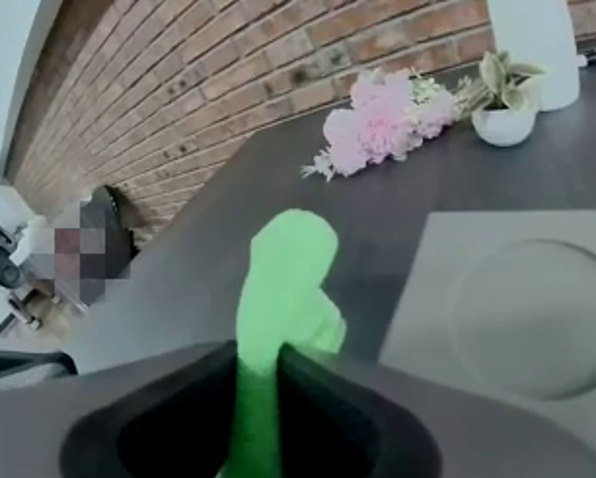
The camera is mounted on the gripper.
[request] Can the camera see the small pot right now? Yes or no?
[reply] yes
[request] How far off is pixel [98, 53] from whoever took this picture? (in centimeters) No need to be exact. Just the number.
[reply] 73
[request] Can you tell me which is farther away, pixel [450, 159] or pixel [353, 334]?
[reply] pixel [450, 159]
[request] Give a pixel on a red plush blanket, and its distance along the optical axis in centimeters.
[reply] no red plush blanket in view
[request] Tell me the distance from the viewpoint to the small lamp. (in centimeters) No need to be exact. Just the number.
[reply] not visible
